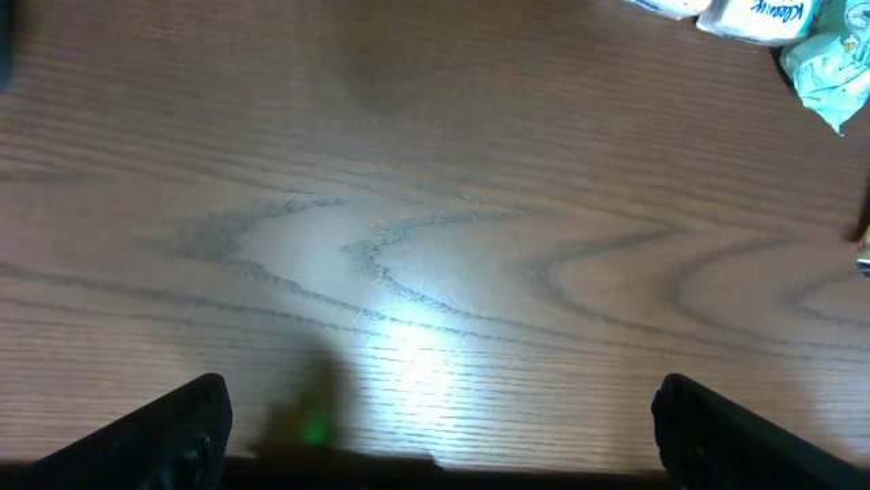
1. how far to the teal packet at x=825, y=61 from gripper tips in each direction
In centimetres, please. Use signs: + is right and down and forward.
[21.9, -5.7, 19.6]
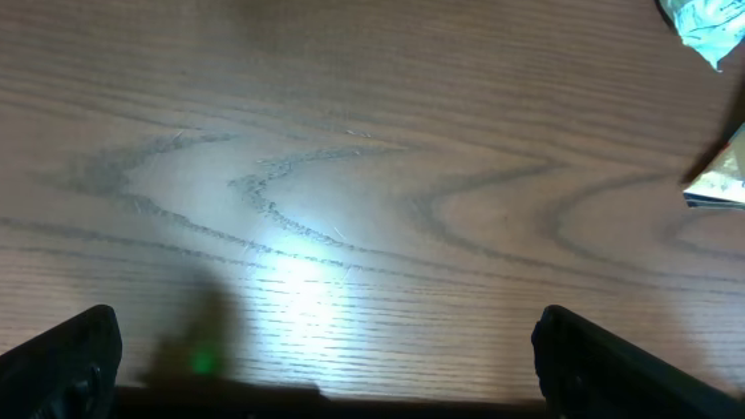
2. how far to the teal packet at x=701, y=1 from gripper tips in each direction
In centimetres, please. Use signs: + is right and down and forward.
[21.8, -5.6, 19.5]
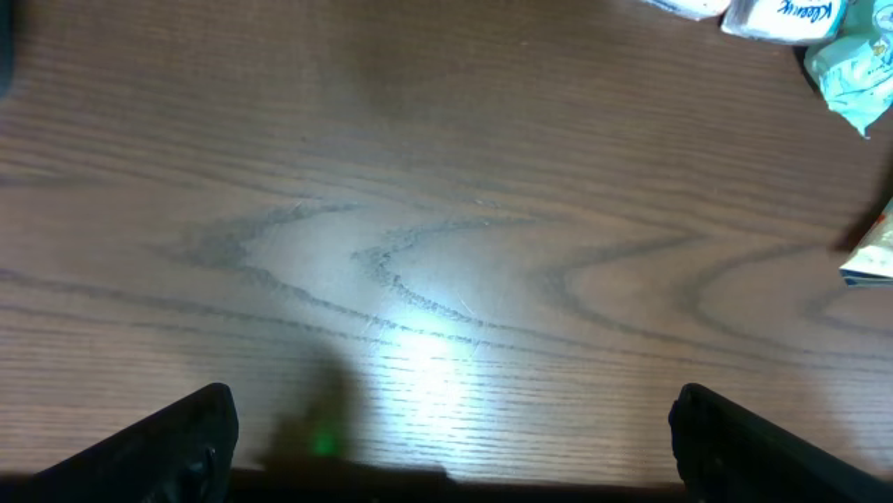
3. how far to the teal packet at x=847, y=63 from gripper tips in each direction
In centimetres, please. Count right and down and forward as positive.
[21.8, -5.7, 19.5]
